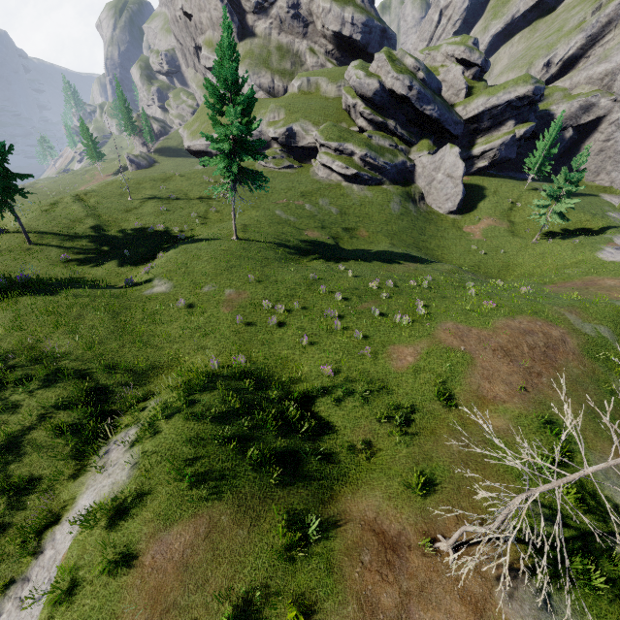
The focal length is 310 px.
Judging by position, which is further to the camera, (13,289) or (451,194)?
(451,194)

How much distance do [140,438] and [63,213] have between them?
31.5m

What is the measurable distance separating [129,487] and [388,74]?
5275 cm

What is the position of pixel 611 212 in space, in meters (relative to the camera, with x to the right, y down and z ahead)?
(42.37, -13.77, 43.44)

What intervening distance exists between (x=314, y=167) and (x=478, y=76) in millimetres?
33100

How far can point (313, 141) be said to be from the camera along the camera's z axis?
48.9m

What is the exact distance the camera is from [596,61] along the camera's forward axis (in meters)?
49.9

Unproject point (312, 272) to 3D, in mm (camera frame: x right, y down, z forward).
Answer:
(255, -3107, 25368)

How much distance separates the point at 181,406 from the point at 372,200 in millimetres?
38572

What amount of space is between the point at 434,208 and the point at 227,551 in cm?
4971

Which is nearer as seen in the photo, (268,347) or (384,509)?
(384,509)

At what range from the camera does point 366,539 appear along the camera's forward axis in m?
9.25

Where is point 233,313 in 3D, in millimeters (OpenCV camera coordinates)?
(-4727, 229, 19214)

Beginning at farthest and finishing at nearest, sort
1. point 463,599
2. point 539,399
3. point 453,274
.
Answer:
point 453,274, point 539,399, point 463,599

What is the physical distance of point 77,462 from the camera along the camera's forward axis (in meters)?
11.8

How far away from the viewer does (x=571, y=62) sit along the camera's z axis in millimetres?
54772

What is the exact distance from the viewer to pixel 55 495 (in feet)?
35.7

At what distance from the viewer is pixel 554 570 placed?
8820 mm

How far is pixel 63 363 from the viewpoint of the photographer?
15134 mm

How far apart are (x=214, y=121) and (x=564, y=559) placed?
3011 cm

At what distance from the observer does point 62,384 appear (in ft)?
46.5

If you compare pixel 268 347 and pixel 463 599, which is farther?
pixel 268 347

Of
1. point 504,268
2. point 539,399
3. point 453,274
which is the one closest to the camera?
point 539,399
